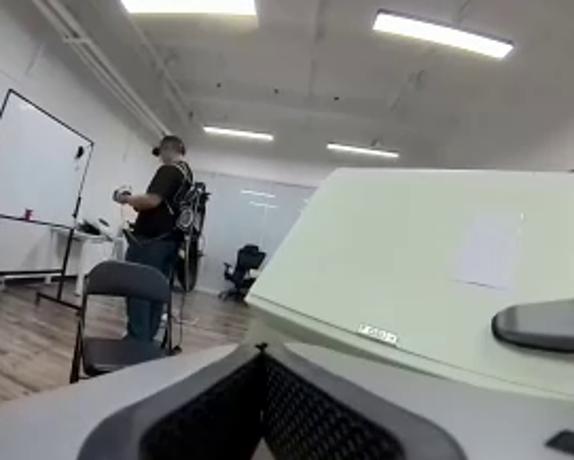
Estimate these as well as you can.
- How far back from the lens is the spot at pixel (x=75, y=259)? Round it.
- 13 feet
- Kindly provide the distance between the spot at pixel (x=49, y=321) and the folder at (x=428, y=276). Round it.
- 10 feet
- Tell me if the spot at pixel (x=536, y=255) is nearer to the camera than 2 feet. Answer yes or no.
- yes
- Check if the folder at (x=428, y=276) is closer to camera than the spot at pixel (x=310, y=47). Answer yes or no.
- yes
